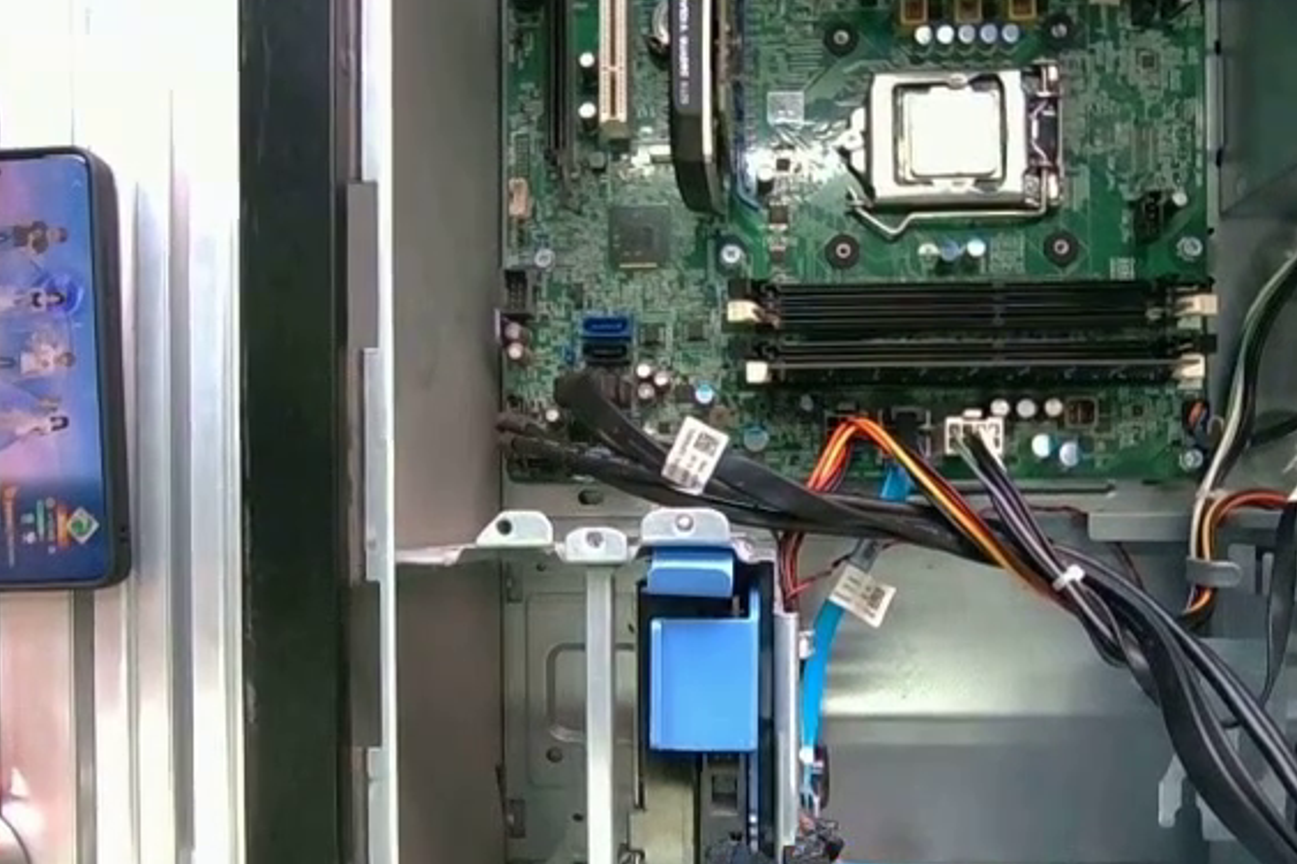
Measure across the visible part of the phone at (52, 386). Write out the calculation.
True size ≈ 16.6 cm
Edges: (52, 150), (52, 588)
Size in pixels = 588 − 150 = 438 px
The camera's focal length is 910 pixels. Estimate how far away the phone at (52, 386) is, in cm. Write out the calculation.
Depth = focal length × true size / size in pixels = 910 × 16.6 / 438 = 34.5 cm
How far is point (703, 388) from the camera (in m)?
0.317
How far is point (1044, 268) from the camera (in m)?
0.315
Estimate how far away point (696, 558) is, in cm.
18.0
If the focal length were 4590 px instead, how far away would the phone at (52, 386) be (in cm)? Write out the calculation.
Depth = focal length × true size / size in pixels = 4590 × 16.6 / 438 = 174.0 cm
